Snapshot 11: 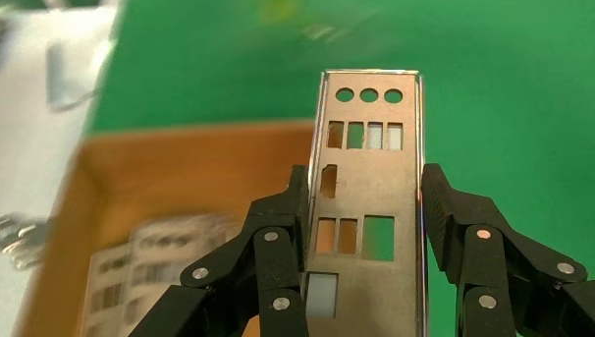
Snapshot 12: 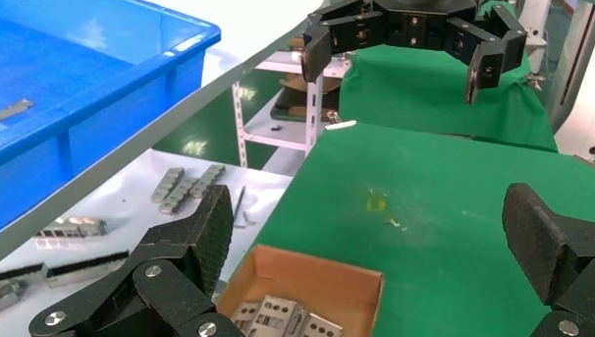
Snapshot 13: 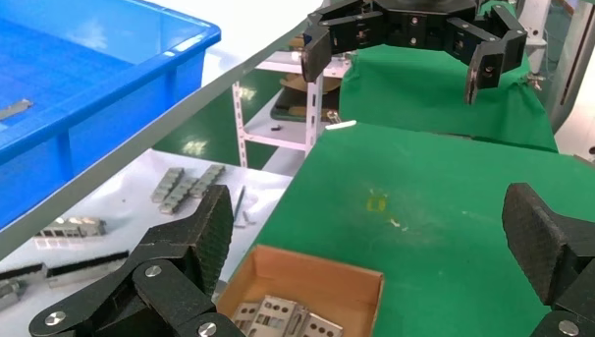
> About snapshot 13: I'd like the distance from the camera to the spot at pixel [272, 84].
The depth is 106.2 inches.
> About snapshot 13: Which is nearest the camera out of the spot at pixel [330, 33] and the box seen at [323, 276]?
The closer one is the spot at pixel [330, 33].
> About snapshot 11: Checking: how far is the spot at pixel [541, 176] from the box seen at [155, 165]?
That's roughly 11.8 inches.
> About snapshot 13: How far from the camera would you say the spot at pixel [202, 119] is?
Its depth is about 95.3 inches.
